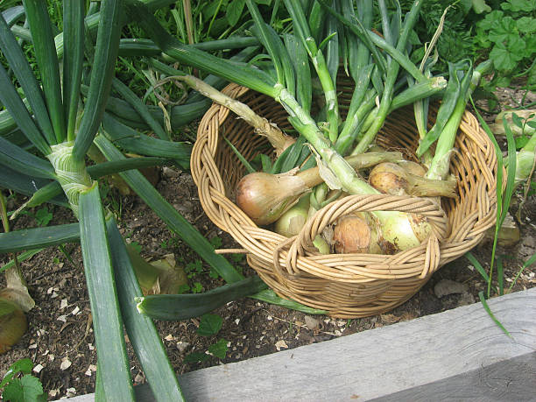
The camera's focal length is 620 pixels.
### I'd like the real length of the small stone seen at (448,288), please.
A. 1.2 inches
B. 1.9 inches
B.

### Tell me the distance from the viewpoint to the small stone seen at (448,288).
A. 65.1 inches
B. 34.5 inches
B.

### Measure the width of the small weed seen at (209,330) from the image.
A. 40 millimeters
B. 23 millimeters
A.

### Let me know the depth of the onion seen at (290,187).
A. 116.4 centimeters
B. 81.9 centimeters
B.

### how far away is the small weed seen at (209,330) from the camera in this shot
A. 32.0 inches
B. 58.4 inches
A.

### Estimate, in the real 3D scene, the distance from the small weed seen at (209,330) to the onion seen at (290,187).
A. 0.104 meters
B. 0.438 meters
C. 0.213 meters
C.

